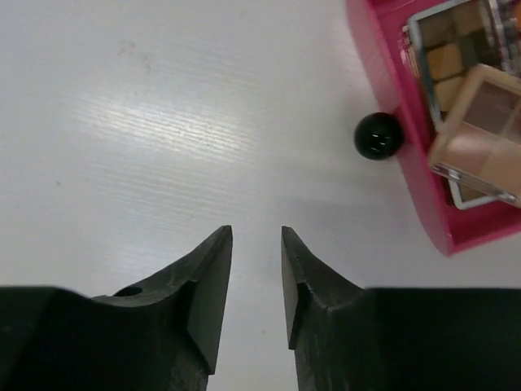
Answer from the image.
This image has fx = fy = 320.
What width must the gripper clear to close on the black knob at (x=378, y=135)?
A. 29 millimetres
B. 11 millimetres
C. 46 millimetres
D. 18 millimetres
A. 29 millimetres
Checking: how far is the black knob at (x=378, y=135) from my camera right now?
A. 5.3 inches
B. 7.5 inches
B. 7.5 inches
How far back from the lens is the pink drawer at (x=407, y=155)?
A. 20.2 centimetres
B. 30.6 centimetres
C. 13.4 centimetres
A. 20.2 centimetres
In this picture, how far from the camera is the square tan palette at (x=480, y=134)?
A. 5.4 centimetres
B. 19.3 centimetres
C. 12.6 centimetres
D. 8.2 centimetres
B. 19.3 centimetres
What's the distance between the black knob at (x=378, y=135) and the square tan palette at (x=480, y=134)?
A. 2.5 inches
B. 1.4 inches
A. 2.5 inches
